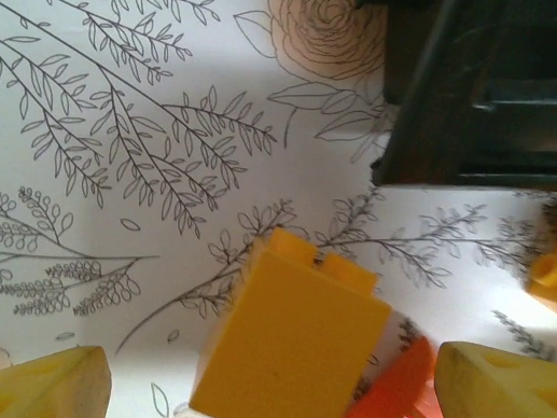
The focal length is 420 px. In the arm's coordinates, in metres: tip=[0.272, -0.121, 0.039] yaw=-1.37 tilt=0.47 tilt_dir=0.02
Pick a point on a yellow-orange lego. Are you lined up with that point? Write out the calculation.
Yellow-orange lego: at (281, 362)
Spot straight below the gripper: (273, 363)
Gap right in the picture ~ 0.002 m
Gap up in the picture ~ 0.002 m
Picture right, in the arm's axes = (cos(yaw), sin(yaw)) = (cos(-1.37), sin(-1.37)) = (0.199, -0.980)
Picture up, in the arm's axes = (-sin(yaw), cos(yaw)) = (0.980, 0.199)
Move = gap right * picture right + gap up * picture up = 0.002 * (0.199, -0.980) + 0.002 * (0.980, 0.199) = (0.002, -0.002) m
Goal = tip + move = (0.272, -0.121) + (0.002, -0.002) = (0.274, -0.123) m
Distance to move = sqrt(0.002**2 + (-0.002)**2) = 0.003 m
Lined up (within 0.02 m)? 0.003 < 0.02, so yes
